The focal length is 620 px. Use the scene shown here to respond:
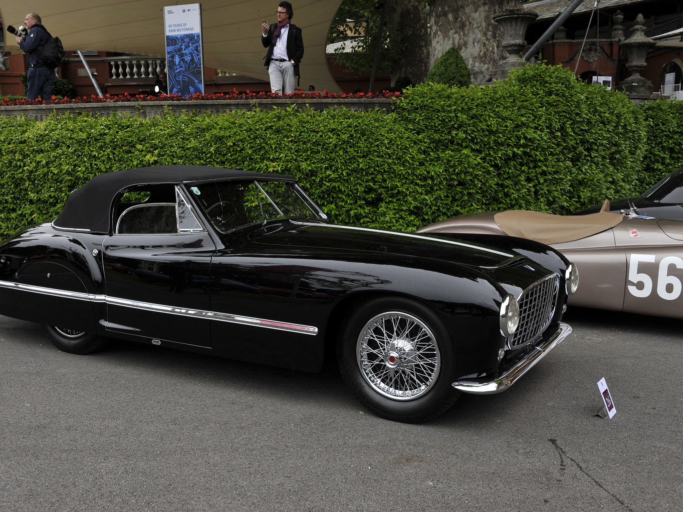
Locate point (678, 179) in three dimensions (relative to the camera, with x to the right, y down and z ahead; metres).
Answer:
(3.20, -0.73, 5.92)

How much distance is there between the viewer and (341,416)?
3.63 meters

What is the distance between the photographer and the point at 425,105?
7660 mm

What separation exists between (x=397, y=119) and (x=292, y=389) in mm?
4588

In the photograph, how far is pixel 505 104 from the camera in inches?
300

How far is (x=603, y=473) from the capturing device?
2980 mm

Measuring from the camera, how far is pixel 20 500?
270cm

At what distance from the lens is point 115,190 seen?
4.51 m

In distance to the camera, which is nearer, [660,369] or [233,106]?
[660,369]

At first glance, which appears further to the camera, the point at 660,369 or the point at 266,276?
the point at 660,369

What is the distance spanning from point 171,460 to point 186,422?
0.47m

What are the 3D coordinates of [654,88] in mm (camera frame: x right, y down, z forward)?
(13125, -7040, 26139)

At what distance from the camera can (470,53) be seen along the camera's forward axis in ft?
44.6

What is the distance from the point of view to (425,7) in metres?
17.0

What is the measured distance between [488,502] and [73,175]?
637 cm

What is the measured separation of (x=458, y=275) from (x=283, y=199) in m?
1.89

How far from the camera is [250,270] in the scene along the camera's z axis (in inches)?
151

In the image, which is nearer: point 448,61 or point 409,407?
point 409,407

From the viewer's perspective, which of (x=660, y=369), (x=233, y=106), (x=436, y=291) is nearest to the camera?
(x=436, y=291)

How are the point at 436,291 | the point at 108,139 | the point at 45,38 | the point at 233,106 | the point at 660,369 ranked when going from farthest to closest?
the point at 45,38 > the point at 233,106 > the point at 108,139 > the point at 660,369 > the point at 436,291

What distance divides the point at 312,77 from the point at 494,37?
7.40 metres

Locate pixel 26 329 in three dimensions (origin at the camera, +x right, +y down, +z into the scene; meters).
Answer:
(-2.77, 0.65, 5.36)

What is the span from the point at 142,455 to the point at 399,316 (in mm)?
1537
